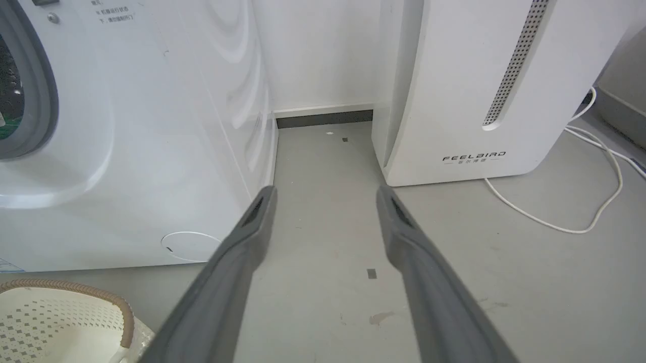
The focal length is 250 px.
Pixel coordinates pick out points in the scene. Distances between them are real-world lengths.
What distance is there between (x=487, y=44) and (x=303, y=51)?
1.620 ft

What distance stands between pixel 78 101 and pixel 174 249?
0.957 ft

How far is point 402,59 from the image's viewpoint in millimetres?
440

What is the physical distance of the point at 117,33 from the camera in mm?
208

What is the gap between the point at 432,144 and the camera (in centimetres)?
52.7

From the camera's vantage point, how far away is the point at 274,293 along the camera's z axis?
18.94 inches

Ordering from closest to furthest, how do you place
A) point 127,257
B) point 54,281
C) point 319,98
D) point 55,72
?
point 55,72 < point 54,281 < point 127,257 < point 319,98

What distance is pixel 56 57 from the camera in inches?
9.28

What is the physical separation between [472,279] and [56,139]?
69.0 centimetres

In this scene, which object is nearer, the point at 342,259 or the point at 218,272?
the point at 218,272

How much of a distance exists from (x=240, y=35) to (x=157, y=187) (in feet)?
1.086

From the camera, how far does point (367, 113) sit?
2.847ft

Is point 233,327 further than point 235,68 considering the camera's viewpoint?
No

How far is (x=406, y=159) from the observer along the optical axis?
560mm

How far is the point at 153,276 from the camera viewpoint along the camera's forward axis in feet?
1.676

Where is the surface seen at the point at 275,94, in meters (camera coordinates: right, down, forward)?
(-0.150, -0.281, 0.819)

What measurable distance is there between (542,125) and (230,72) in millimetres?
609

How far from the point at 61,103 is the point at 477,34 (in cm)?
55.4

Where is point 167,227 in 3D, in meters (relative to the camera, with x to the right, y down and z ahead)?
(-0.255, 0.081, 0.410)

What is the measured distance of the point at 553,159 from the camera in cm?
67.0

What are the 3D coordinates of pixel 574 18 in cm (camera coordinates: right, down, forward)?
(37.5, -23.9, 34.5)

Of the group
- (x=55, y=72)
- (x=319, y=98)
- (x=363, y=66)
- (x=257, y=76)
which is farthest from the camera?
(x=319, y=98)

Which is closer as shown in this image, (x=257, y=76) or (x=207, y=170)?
(x=207, y=170)
